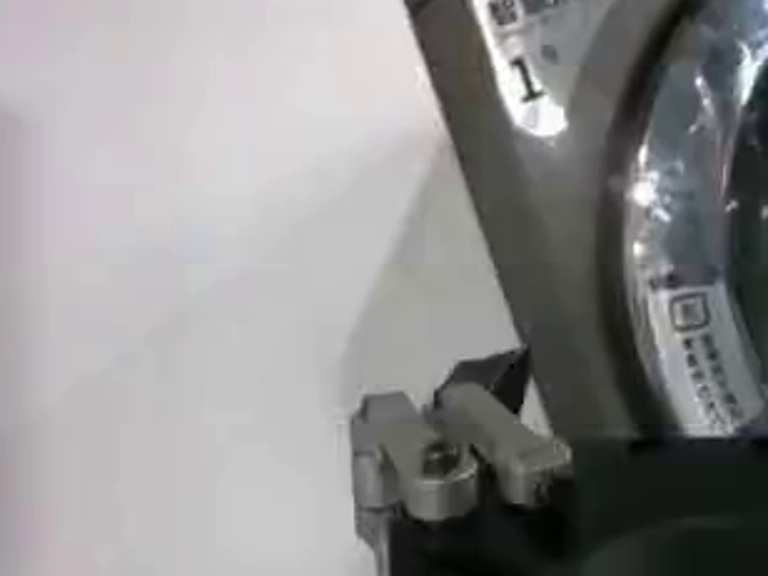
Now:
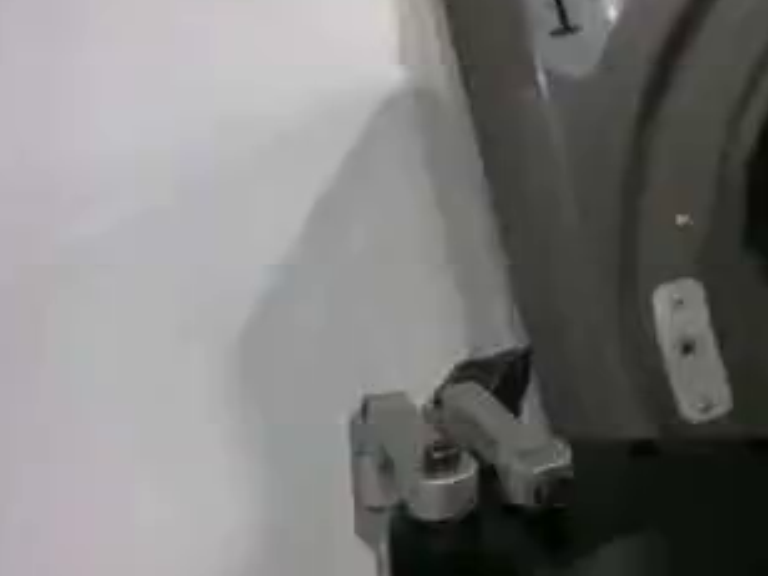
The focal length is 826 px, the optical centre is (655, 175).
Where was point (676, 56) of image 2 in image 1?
[633, 104]
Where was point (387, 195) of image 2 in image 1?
[460, 216]
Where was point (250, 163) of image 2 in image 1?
[339, 200]
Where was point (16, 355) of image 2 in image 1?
[169, 385]
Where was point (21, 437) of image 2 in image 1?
[182, 453]
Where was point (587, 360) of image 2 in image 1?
[578, 375]
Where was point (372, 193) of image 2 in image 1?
[447, 215]
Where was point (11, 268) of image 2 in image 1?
[156, 312]
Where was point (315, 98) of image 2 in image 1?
[388, 136]
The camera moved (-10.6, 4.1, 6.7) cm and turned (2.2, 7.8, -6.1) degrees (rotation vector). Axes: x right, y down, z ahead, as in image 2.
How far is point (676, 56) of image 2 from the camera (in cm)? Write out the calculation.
Same point in image 1: (633, 104)
Lens distortion: small
Without the rotation = (633, 104) rotated by (-2.2, -7.8, 6.1) degrees = (526, 127)
Parallax in x = 526 − 676 = -150 px
Pixels from centre = 526 − 655 = -129 px
Depth = (focal length × move right − pixels from centre × move ahead) ÷ parallax = (826 × (-10.6) − (-129) × 6.7) ÷ (-150) = (-8755.6 − (-864.3)) ÷ (-150) = -7891.3 ÷ (-150) = 52.6 cm
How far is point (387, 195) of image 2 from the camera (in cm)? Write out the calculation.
Same point in image 1: (460, 216)
Lens distortion: small
Without the rotation = (460, 216) rotated by (-2.2, -7.8, 6.1) degrees = (331, 222)
Parallax in x = 331 − 387 = -56 px
Pixels from centre = 331 − 655 = -324 px
Depth = (focal length × move right − pixels from centre × move ahead) ÷ parallax = (826 × (-10.6) − (-324) × 6.7) ÷ (-56) = (-8755.6 − (-2170.8)) ÷ (-56) = -6584.8 ÷ (-56) = 117.6 cm
